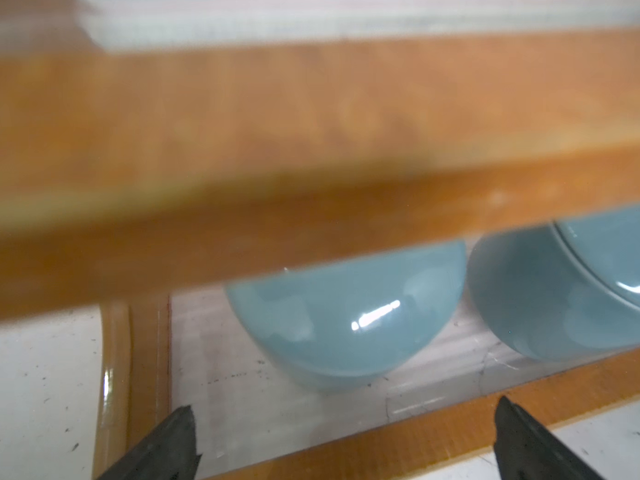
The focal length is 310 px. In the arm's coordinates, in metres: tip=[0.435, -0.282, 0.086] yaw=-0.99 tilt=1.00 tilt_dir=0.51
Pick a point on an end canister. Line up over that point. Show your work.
End canister: pixel (343, 324)
Where the gripper would land: (335, 430)
Error right in the image ≈ -0.004 m
Error up in the image ≈ 0.019 m
Image right, in the arm's axes = (cos(yaw), sin(yaw)) = (cos(-0.99), sin(-0.99)) = (0.549, -0.836)
Image up, in the arm's axes = (-sin(yaw), cos(yaw)) = (0.836, 0.549)
Move = error right · image right + error up · image up = -0.004 · (0.549, -0.836) + 0.019 · (0.836, 0.549) = (0.014, 0.014) m
New position = tip + move = (0.435, -0.282) + (0.014, 0.014) = (0.449, -0.268) m
Distance to move = √(0.014² + 0.014²) = 0.01980 m
Lined up already (within 0.02 m)? 0.01980 < 0.02, so yes
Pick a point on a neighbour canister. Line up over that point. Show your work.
Neighbour canister: pixel (606, 291)
Where the gripper would land: (335, 430)
Error right in the image ≈ 0.080 m
Error up in the image ≈ 0.033 m
Image right, in the arm's axes = (cos(yaw), sin(yaw)) = (cos(-0.99), sin(-0.99)) = (0.549, -0.836)
Image up, in the arm's axes = (-sin(yaw), cos(yaw)) = (0.836, 0.549)
Move = error right · image right + error up · image up = 0.080 · (0.549, -0.836) + 0.033 · (0.836, 0.549) = (0.072, -0.049) m
New position = tip + move = (0.435, -0.282) + (0.072, -0.049) = (0.507, -0.331) m
Distance to move = √(0.072² + (-0.049)²) = 0.087 m
Lined up already (within 0.02 m)? 0.087 ≥ 0.02, so no
